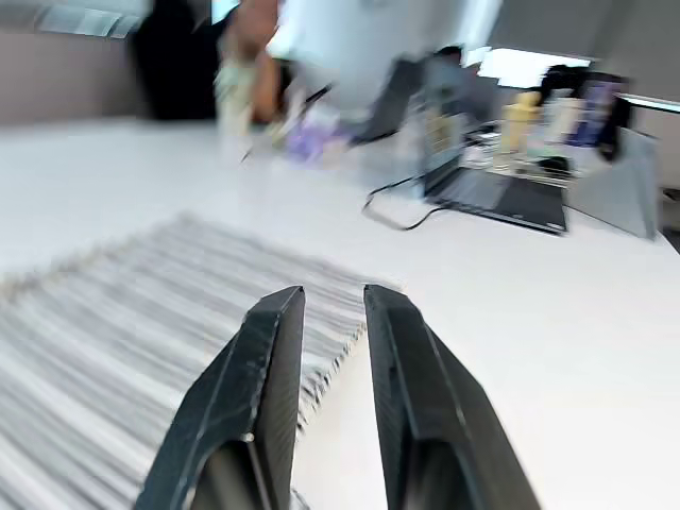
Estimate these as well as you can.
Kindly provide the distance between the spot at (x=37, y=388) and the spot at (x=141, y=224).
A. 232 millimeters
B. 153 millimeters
A
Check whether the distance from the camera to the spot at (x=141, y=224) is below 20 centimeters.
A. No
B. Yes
A
